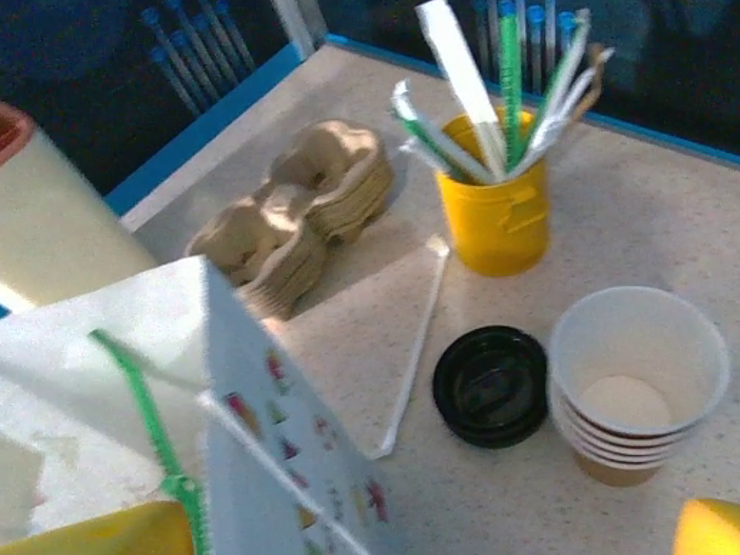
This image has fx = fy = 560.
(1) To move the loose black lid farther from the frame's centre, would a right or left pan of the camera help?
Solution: Left
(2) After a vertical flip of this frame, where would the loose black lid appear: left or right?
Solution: Right
